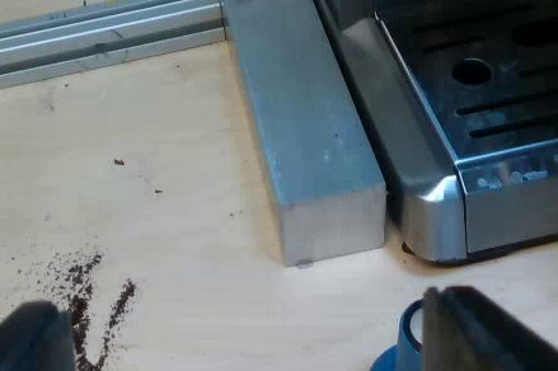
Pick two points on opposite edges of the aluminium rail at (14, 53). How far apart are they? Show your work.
Real size ≈ 4.0 cm
Edge pixels: (8, 23), (21, 83)
Size in the image = √((21 − 8)² + (83 − 23)²) = 61 px
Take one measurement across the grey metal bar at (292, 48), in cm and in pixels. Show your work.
Real size ≈ 5.1 cm
Edge pixels: (237, 62), (327, 40)
Size in the image = √((327 − 237)² + (62 − 40)²) = 93 px
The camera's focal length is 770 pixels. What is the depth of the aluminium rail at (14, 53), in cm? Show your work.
Depth = focal length × real size / size in the image = 770 × 4.0 / 61 = 50.5 cm
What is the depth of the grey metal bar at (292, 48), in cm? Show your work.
Depth = focal length × real size / size in the image = 770 × 5.1 / 93 = 42.2 cm
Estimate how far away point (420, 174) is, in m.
0.349
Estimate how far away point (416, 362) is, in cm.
28.0
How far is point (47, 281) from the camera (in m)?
0.402
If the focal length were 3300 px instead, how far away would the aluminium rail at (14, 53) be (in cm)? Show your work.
Depth = focal length × real size / size in the image = 3300 × 4.0 / 61 = 216.4 cm
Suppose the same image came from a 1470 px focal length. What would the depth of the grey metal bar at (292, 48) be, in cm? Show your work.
Depth = focal length × real size / size in the image = 1470 × 5.1 / 93 = 80.6 cm
